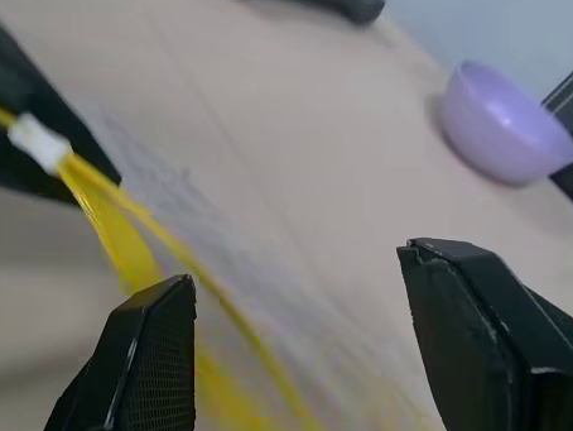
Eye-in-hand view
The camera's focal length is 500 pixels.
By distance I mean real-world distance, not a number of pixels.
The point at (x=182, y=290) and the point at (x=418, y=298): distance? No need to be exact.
About 4 cm.
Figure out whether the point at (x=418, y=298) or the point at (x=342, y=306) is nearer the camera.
The point at (x=418, y=298).
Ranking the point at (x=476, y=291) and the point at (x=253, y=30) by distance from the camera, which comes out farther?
The point at (x=253, y=30).
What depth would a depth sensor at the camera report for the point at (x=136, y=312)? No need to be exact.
About 8 cm.
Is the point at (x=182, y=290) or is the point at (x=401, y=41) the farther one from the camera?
The point at (x=401, y=41).
